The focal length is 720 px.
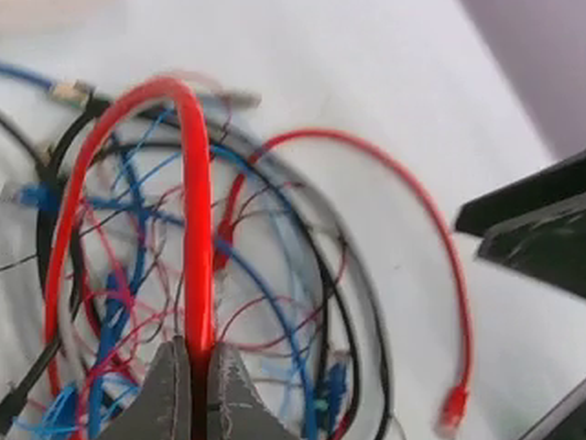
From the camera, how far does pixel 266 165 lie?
1.741 ft

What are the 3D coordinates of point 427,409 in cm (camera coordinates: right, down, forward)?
(9.7, 13.9, 52.7)

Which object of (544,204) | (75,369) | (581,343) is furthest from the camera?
(581,343)

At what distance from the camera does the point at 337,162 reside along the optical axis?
0.575m

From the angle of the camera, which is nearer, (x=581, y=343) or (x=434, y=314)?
(x=434, y=314)

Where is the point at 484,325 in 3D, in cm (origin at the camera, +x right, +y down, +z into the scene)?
(15.3, 8.6, 59.5)

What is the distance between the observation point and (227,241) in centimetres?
47.6

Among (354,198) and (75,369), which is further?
(354,198)

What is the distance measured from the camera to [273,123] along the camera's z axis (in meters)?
0.553

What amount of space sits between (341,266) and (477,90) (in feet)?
0.914

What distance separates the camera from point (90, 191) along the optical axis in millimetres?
439

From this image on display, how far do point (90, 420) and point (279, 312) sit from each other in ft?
0.487

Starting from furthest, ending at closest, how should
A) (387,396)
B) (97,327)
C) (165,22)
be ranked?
(165,22), (387,396), (97,327)

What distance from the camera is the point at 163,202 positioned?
467 millimetres

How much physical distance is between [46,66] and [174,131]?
0.307 ft

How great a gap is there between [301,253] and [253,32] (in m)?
0.188

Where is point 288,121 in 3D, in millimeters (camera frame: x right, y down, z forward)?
(-5, -75, 561)

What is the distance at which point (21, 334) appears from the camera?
37.9cm

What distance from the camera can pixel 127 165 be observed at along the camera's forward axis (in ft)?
1.506

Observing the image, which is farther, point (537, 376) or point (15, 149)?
point (537, 376)

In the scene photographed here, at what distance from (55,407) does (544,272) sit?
24.4cm

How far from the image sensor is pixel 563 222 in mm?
282

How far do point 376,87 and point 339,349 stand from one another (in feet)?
0.811
